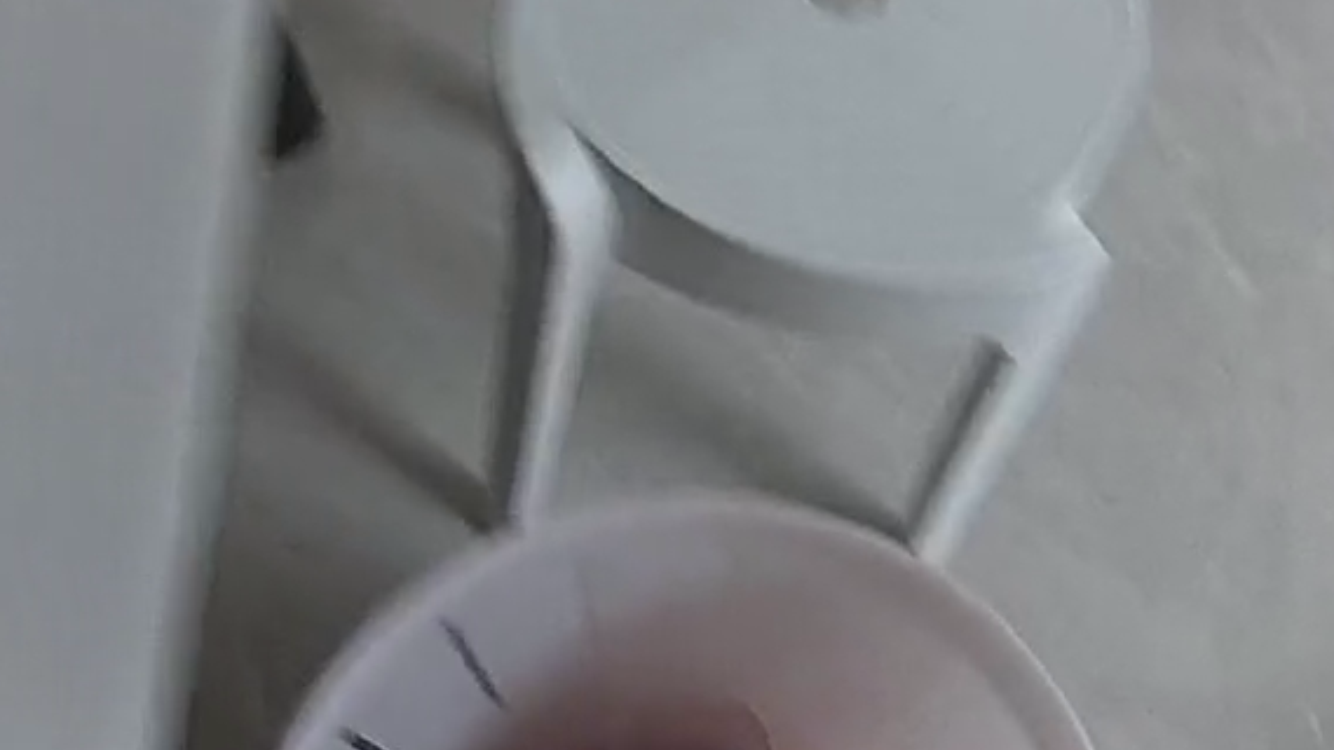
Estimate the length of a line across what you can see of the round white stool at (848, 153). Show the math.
Physical size ≈ 24.3 cm
Endpoints: (509, 125), (1103, 175)
Size in the image = √((1103 − 509)² + (175 − 125)²) = 596 px
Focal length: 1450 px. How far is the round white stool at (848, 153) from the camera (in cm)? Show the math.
Depth = focal length × physical size / size in the image = 1450 × 24.3 / 596 = 59.1 cm
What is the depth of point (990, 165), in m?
0.57
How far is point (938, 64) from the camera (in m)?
0.58
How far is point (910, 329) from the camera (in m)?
0.60
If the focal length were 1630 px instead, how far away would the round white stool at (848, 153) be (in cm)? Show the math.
Depth = focal length × physical size / size in the image = 1630 × 24.3 / 596 = 66.5 cm
